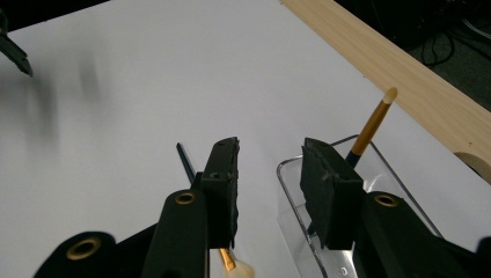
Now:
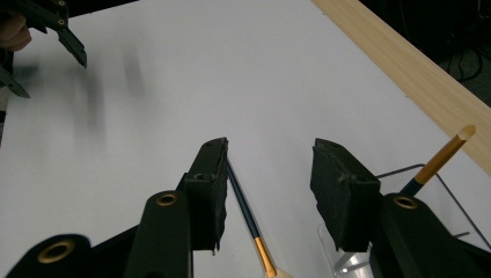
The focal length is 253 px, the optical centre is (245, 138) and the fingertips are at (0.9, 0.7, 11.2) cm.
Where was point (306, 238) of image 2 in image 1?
[267, 226]
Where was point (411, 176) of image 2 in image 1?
[349, 149]
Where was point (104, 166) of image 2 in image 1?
[60, 172]
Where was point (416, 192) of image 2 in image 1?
[355, 165]
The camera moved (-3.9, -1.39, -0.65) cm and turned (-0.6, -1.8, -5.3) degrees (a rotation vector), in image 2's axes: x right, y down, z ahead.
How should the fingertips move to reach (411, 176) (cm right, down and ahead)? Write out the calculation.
In image 1: (349, 149)
Lens distortion: small
Corrected for the turn = (349, 149) rotated by (0.6, 1.8, 5.3) degrees = (357, 157)
Shift in x = 357 - 411 = -54 px
Pixels from centre = 357 - 245 = 112 px
Depth = (focal length * move right - pixels from centre * move ahead) / shift = (253 * (-3.9) - 112 * (-0.65)) / (-54) = (-986.7 - (-72.8)) / (-54) = -913.9 / (-54) = 16.9 cm
Right of the camera ≈ 11.3 cm
Down from the camera ≈ 2.5 cm
Offset = (right, down, depth) - fingertips = (11.3, 2.5, 16.9) - (0.9, 0.7, 11.2) = (10.4, 1.8, 5.7) cm
Between the fingers? no
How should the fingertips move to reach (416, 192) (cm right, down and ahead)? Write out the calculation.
In image 1: (355, 165)
Lens distortion: small
Corrected for the turn = (355, 165) rotated by (0.6, 1.8, 5.3) degrees = (362, 173)
Shift in x = 362 - 416 = -54 px
Pixels from centre = 362 - 245 = 117 px
Depth = (focal length * move right - pixels from centre * move ahead) / shift = (253 * (-3.9) - 117 * (-0.65)) / (-54) = (-986.7 - (-76.05)) / (-54) = -910.65 / (-54) = 16.9 cm
Right of the camera ≈ 11.6 cm
Down from the camera ≈ 3.6 cm
Offset = (right, down, depth) - fingertips = (11.6, 3.6, 16.9) - (0.9, 0.7, 11.2) = (10.7, 2.9, 5.7) cm
Between the fingers? no
